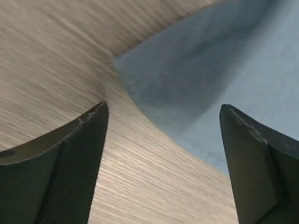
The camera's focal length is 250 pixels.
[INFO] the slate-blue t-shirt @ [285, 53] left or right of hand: right
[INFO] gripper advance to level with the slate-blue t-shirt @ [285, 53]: 37 mm
